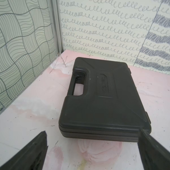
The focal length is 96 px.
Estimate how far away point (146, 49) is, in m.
0.416
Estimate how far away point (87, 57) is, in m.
0.462
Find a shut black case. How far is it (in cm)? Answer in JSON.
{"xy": [100, 100], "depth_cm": 21.5}
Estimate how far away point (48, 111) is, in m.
0.254
